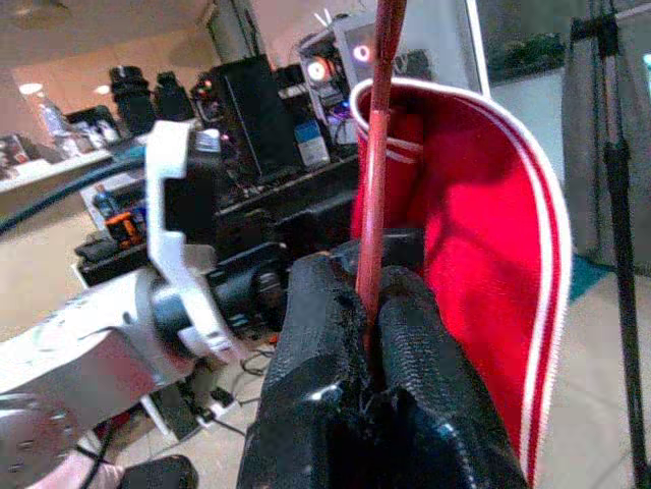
Operator: Please tell me the depth of the point at column 206, row 320 as seen from the camera. Report lengths in cm. Just the number.
Robot: 19.5
Operator: camera to the point at column 372, row 273 distance pls
Report lengths in cm. Just the number.
Robot: 7.9
Operator: Work out how far the point at column 59, row 382 is from the camera's viewpoint. Report lengths in cm. Just the number.
Robot: 18.7
Operator: Estimate how far from the lens the point at column 611, row 107 is. Report lengths in cm. Just the number.
Robot: 54.5
Operator: is the camera less than 10 cm away from the point at column 250, row 277
(yes/no)
Robot: No.
Operator: Is it more than 4 cm from the camera to the point at column 361, row 325? (yes/no)
Robot: Yes.
Operator: From the camera, how far is the point at column 567, row 87 (cm)? Just the number.
Robot: 117.2
Operator: Judging from the image, how far is the point at column 206, row 320 from the point at column 372, row 273 (cm)? Just the number.
Robot: 13.8
